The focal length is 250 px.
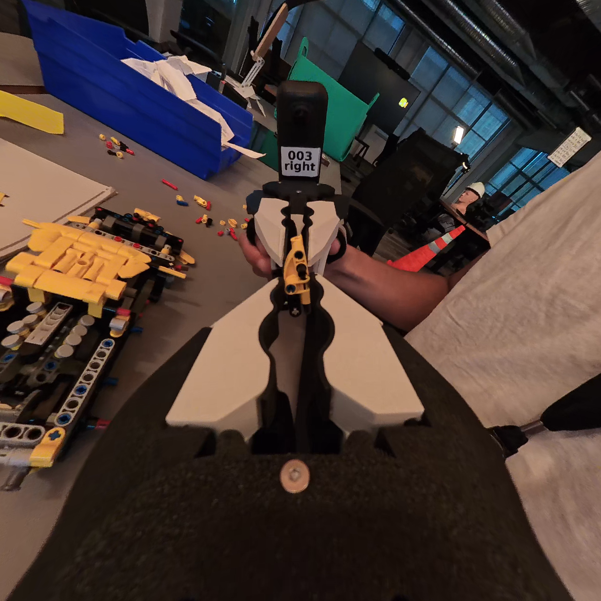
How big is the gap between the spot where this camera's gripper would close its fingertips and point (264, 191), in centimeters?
13.3

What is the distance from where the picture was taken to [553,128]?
4839 mm

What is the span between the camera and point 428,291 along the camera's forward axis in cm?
40.2

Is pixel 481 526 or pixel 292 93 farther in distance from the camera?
pixel 292 93

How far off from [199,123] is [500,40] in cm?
601.2

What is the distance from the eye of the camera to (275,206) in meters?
0.209

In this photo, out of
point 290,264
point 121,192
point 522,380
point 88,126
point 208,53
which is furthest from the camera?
point 208,53

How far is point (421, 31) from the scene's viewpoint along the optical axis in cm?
458.7

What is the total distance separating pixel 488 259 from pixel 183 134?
0.487 meters

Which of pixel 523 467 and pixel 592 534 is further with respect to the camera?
pixel 523 467

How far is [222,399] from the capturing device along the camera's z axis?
0.068m

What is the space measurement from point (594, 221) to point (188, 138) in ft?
1.713

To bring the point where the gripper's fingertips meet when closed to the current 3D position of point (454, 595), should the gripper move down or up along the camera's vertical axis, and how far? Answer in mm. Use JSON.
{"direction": "down", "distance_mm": 58}

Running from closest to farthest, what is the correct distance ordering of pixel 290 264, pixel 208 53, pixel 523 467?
pixel 290 264 < pixel 523 467 < pixel 208 53

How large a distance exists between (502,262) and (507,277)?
2.8 cm

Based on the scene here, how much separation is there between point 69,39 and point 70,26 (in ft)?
0.308

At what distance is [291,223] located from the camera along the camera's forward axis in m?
0.226

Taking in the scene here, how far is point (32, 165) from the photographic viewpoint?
0.286 metres

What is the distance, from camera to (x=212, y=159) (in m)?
0.436

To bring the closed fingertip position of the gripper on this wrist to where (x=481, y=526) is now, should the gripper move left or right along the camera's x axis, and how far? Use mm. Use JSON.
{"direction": "right", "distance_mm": 31}

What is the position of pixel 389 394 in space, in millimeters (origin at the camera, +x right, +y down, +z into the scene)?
(25, 26, 70)

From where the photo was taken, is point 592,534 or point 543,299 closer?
point 592,534

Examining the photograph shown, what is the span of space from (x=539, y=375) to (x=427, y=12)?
6.704 metres

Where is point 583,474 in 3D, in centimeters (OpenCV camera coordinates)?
(18.1, 11.1, 16.1)

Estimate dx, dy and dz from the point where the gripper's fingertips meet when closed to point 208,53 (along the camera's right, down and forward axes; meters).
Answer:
(-0.436, -1.148, 1.035)

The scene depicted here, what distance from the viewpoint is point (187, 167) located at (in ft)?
1.486

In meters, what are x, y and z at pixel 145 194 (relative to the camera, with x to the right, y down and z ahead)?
(-0.219, -0.150, 0.356)
